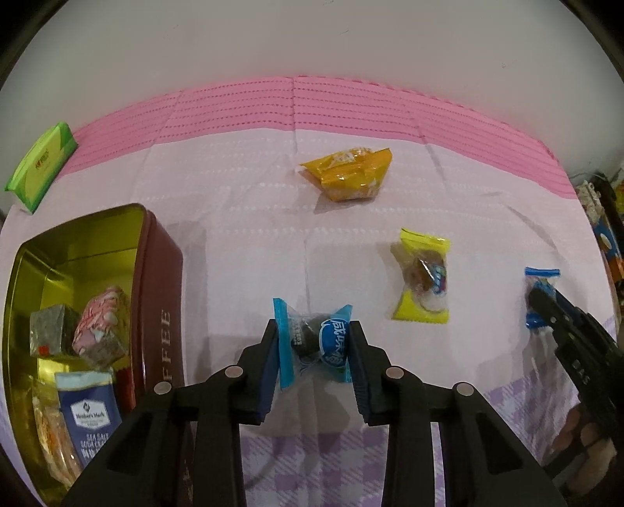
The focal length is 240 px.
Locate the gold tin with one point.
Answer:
(78, 265)

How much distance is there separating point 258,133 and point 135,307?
18.7 centimetres

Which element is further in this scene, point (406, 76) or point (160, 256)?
point (406, 76)

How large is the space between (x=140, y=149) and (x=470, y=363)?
1.176 feet

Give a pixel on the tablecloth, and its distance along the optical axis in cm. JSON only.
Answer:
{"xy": [242, 203], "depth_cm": 16.5}

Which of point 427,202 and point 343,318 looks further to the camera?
point 427,202

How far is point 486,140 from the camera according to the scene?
25.0cm

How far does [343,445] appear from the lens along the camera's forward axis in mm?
105

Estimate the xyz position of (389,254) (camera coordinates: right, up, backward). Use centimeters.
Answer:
(5.1, 0.7, -15.6)

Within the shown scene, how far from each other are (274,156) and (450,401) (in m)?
0.203

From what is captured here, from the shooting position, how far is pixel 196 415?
61 millimetres

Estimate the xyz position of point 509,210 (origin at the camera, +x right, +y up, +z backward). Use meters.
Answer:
(0.214, 0.059, -0.192)

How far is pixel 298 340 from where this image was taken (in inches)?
4.10

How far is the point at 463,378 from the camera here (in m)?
0.123

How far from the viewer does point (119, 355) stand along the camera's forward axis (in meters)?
0.085

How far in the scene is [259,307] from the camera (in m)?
0.136

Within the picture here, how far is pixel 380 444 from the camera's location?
0.105 metres

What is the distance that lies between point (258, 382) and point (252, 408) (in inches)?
0.41

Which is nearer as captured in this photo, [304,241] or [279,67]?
[304,241]
